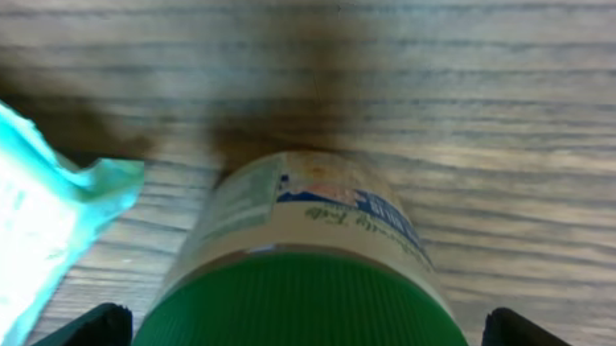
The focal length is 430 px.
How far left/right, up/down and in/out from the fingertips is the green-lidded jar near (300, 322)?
0.0 inches to the left, then 0.9 inches up, then 0.9 inches back
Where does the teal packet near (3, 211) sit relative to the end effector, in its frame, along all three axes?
2.9 inches to the left, then 0.7 inches up, then 0.7 inches forward
